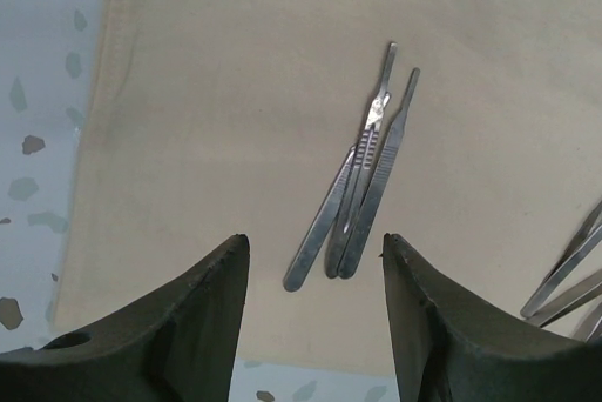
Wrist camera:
How far must I translate sideways so my jaws align with the cloth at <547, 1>? Measure in millimetres. Reply in plain English.
Answer: Should be 113 millimeters to the right.
Based on this wrist cam shot, is the thin silver instrument at <359, 235> left of where the TCP is now? (Y/N)
Answer: N.
Distance from the jaw tips to the thin silver instrument at <359, 235> along the approach axis? Measure in millimetres. Reply in plain English.
Answer: It's 63 millimeters.
